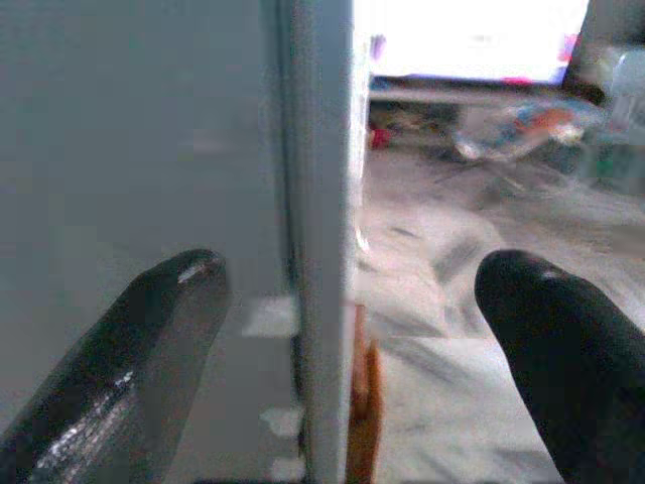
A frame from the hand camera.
The door seen at (x=324, y=231) is how far from the camera? [inches]
9.6 inches, roughly.

Figure out whether pixel (x=285, y=467) or pixel (x=513, y=303) is nearer the camera.
I'd say pixel (x=513, y=303).

Guess how far pixel (x=303, y=80) is from the lens. [inches]
The depth is 7.4 inches.

